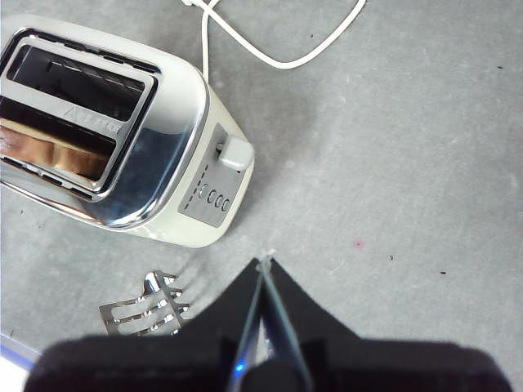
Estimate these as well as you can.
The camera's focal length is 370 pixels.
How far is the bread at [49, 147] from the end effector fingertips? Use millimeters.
Roughly 210 mm.
